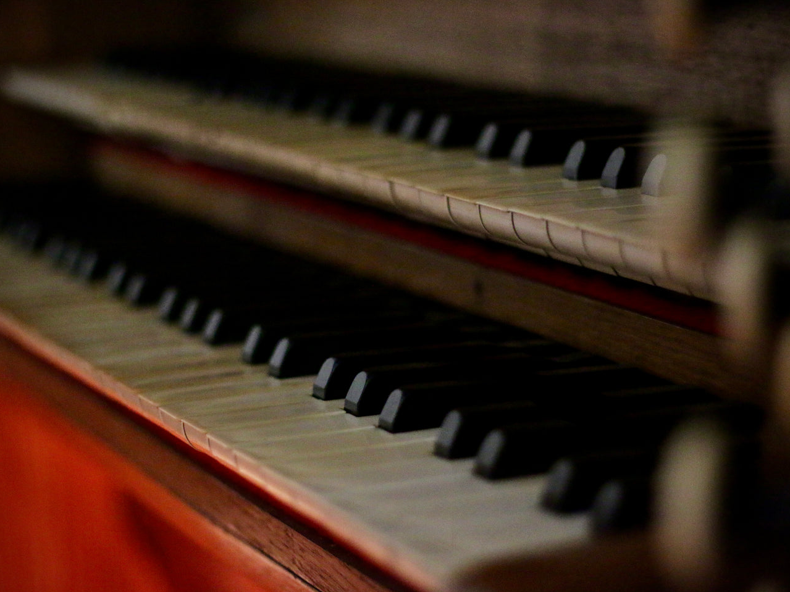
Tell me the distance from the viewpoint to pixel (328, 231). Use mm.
approximately 1160 millimeters
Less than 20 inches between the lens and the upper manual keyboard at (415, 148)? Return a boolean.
false
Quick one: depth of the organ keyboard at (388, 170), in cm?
approximately 93.9 centimeters
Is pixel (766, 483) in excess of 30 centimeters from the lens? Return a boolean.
true
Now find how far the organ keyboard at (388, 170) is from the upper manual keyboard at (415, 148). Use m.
approximately 0.063 meters
